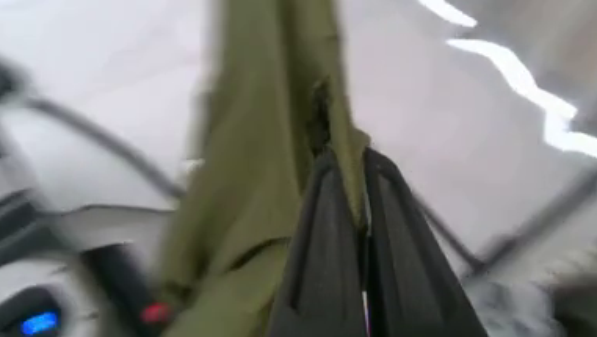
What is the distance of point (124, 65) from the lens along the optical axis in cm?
130.0

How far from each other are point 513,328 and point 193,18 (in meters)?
1.175

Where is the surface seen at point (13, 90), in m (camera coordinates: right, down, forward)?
(-0.667, -0.183, 1.190)

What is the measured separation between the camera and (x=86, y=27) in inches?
52.95

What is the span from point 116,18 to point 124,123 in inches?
13.90

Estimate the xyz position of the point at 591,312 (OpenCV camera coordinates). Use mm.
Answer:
(552, 272, 933)

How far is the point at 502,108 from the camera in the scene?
1418mm

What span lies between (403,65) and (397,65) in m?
0.019

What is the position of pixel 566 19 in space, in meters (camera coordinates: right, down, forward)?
(0.688, -0.383, 1.287)

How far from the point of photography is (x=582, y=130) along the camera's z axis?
52.88 inches

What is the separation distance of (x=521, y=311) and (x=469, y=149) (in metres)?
0.829

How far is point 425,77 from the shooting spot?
56.81 inches

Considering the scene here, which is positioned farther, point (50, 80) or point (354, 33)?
point (354, 33)

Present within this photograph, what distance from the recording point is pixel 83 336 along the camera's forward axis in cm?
49.6

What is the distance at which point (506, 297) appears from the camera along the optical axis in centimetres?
57.1

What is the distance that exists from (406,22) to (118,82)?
85.4 centimetres

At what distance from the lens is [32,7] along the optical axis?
4.435 feet

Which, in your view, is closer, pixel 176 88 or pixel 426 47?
pixel 176 88

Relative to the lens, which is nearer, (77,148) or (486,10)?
(77,148)

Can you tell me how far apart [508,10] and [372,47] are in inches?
15.45

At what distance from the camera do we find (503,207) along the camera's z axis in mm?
1260
